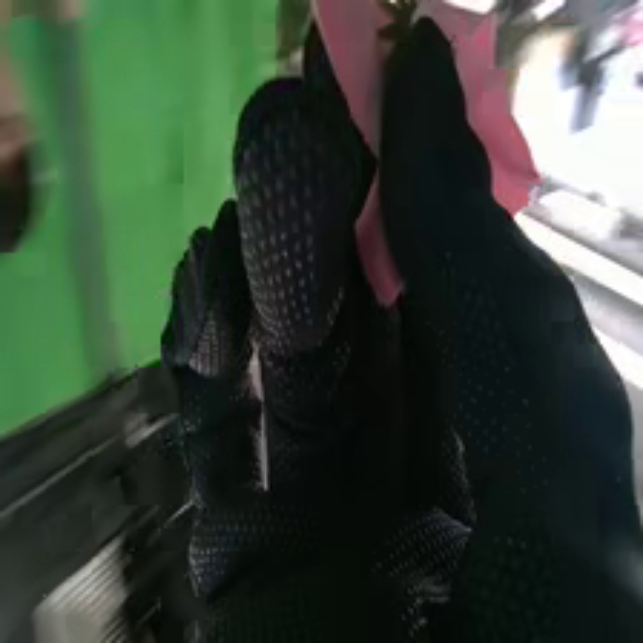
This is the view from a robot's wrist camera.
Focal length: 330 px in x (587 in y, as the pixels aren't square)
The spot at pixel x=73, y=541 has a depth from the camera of 182 cm.
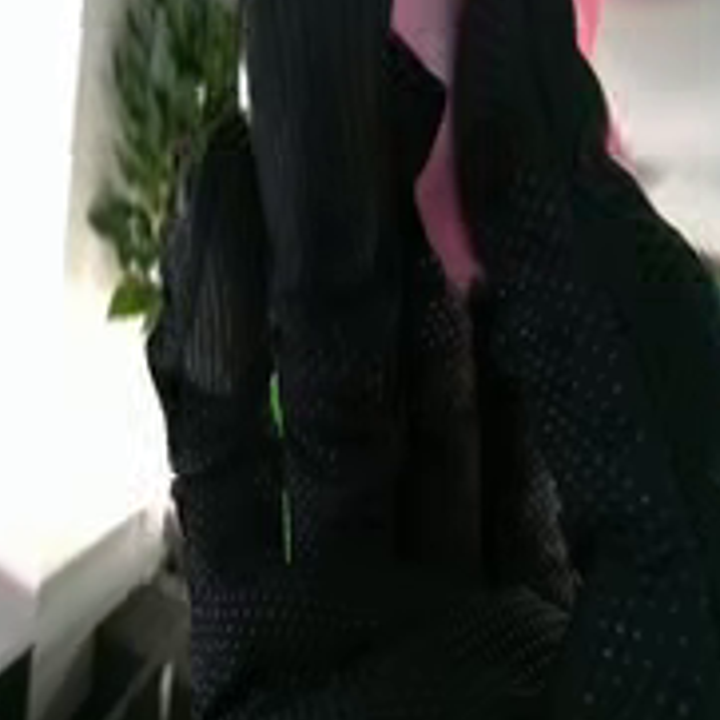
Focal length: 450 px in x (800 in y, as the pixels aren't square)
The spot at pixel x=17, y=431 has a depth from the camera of 249 cm.
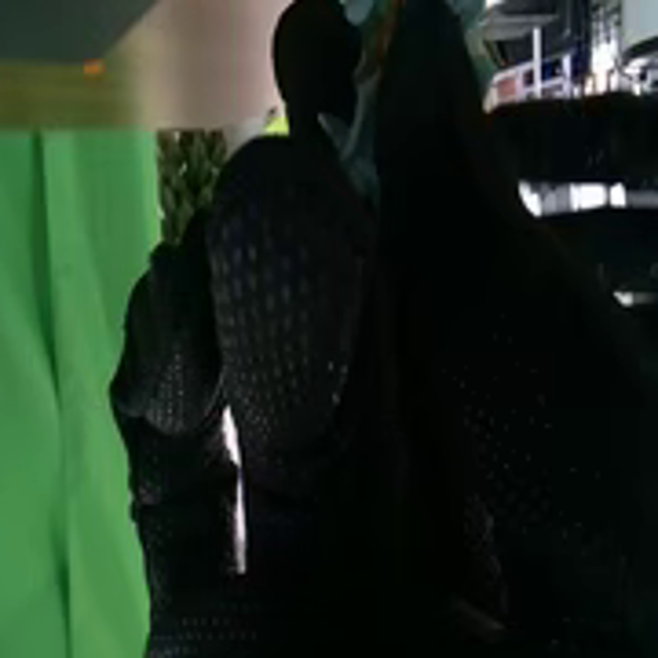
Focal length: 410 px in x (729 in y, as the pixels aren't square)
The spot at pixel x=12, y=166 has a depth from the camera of 99 cm.
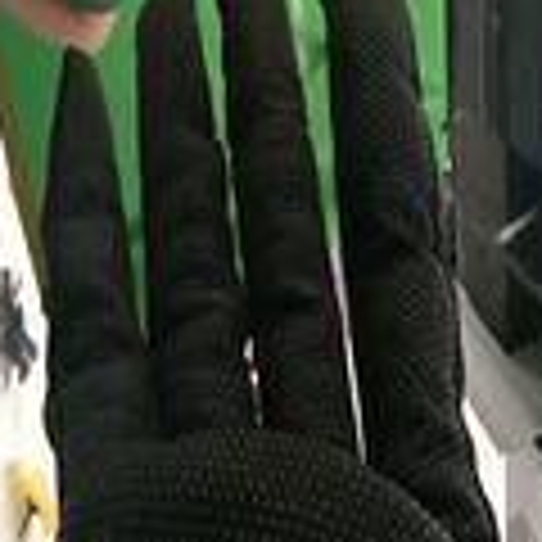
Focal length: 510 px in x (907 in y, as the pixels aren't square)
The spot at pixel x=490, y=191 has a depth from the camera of 305 cm.
